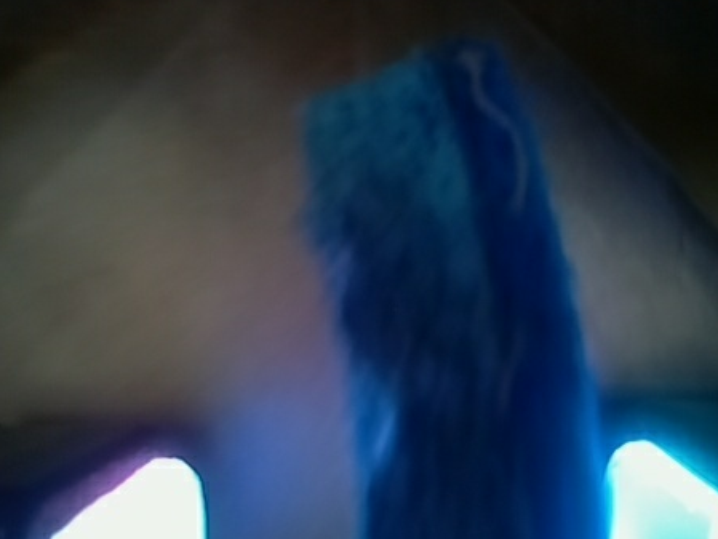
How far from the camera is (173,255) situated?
8.2 centimetres

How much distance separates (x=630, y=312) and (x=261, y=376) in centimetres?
5.6

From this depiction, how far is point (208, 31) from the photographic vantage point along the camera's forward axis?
0.081 meters

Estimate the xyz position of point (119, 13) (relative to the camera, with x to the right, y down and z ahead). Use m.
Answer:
(-0.038, -0.040, 0.082)

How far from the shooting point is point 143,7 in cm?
8.1

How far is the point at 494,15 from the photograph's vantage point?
0.251ft

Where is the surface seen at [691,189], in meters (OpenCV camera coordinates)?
(0.049, -0.012, 0.074)

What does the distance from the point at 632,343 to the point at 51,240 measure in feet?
0.297

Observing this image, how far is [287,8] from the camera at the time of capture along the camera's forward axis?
79 millimetres

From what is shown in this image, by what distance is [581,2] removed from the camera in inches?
2.96

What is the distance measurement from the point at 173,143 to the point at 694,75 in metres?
0.079

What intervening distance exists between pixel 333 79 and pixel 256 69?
0.039ft

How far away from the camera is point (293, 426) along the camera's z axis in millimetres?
79

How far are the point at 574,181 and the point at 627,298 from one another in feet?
0.062

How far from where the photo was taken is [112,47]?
0.082 m

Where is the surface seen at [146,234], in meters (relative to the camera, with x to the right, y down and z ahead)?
(-0.033, -0.005, 0.082)

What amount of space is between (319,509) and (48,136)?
72 mm

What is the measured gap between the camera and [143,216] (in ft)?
0.269
